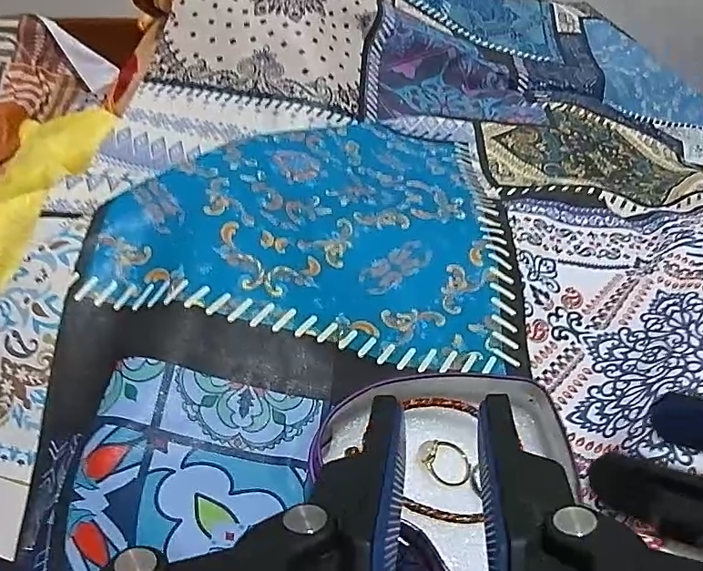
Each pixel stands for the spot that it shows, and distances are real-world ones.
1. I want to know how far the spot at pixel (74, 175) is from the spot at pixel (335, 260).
244 mm
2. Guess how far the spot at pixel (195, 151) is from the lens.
468 mm
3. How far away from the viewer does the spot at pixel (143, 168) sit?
441 mm
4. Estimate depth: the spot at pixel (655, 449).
198 mm
